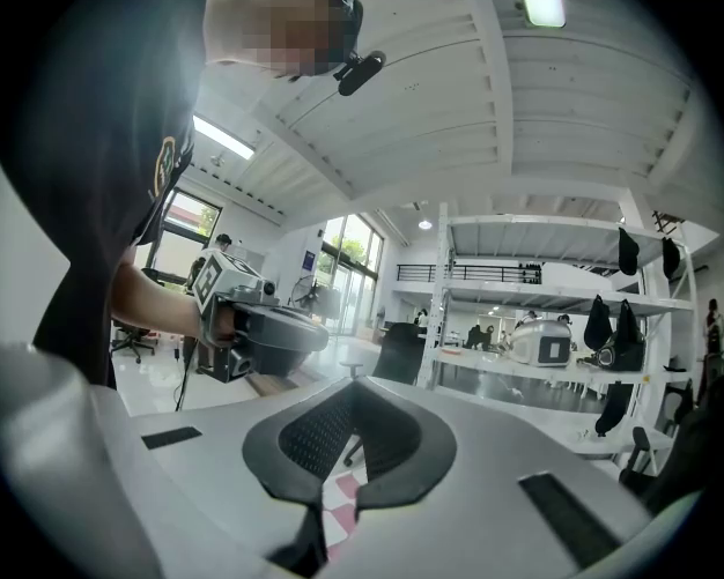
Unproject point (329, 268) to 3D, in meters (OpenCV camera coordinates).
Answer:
(-1.085, -0.685, 5.680)

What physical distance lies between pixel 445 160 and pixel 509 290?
70.34 inches

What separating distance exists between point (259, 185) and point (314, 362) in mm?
3467

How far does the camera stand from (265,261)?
3.23 meters

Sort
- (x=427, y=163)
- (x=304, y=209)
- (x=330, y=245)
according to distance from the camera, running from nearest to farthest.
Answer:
(x=427, y=163) < (x=304, y=209) < (x=330, y=245)

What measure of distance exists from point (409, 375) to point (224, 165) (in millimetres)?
4084

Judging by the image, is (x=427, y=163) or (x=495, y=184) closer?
(x=495, y=184)

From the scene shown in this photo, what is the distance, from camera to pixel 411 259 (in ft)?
24.86

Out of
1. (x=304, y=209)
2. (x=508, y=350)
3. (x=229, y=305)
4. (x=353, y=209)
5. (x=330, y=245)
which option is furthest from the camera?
(x=330, y=245)

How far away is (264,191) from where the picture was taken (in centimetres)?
292.7

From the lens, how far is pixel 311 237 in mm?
4703

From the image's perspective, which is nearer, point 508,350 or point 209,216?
point 508,350

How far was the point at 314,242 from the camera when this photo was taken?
4.77 metres

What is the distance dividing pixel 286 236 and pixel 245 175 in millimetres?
1786

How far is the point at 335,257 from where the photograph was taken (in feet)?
19.11

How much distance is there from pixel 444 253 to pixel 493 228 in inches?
15.06

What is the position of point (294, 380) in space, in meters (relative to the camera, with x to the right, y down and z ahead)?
(-0.894, 1.213, 2.091)

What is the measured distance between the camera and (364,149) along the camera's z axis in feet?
5.89

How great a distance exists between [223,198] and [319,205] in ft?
6.82

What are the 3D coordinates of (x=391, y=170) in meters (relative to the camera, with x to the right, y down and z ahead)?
(0.395, -1.594, 2.058)

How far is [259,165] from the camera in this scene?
2.21 m

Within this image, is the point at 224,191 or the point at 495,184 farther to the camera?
the point at 224,191

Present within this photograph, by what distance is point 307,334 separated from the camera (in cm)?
17.3
